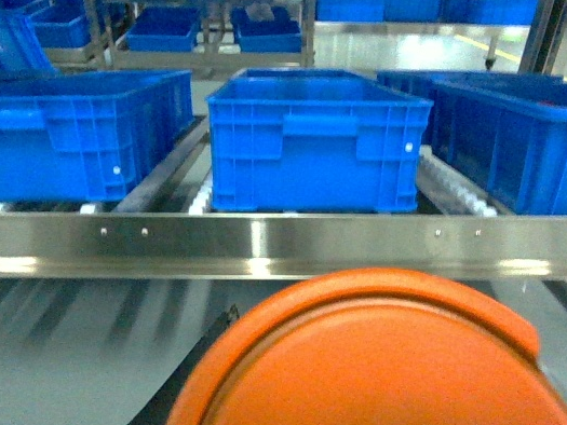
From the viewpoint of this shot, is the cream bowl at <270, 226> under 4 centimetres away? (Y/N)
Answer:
The camera can't see the cream bowl from here.
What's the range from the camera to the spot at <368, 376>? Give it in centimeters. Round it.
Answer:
roughly 8 centimetres
